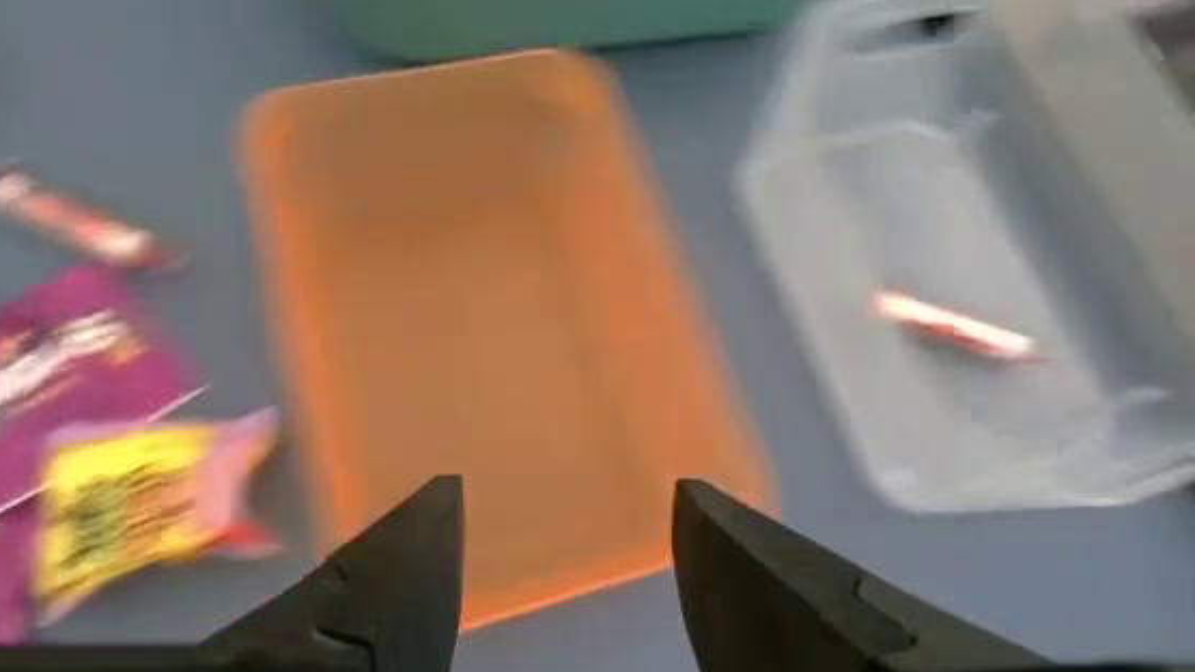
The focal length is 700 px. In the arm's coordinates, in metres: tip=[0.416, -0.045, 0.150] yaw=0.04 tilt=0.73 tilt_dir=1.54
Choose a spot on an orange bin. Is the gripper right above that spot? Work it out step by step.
Orange bin: at (461, 334)
Going straight down, the gripper lands at: (517, 579)
Error right in the picture ≈ -0.020 m
Error up in the picture ≈ 0.098 m
Picture right, in the arm's axes = (cos(yaw), sin(yaw)) = (cos(0.04), sin(0.04)) = (0.999, 0.040)
Picture up, in the arm's axes = (-sin(yaw), cos(yaw)) = (-0.040, 0.999)
Move = error right × picture right + error up × picture up = -0.020 × (0.999, 0.040) + 0.098 × (-0.040, 0.999) = (-0.024, 0.097) m
Goal = tip + move = (0.416, -0.045) + (-0.024, 0.097) = (0.392, 0.052) m
Length of the move = √((-0.024)² + 0.097²) = 0.100 m
Lined up (within 0.02 m)? 0.100 ≥ 0.02, so no
